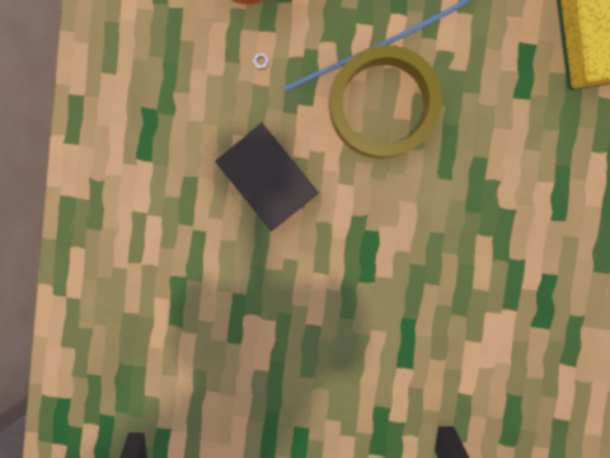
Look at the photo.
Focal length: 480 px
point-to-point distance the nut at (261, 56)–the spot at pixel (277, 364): 29 centimetres
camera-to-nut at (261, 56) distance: 45 centimetres
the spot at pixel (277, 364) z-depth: 47 centimetres
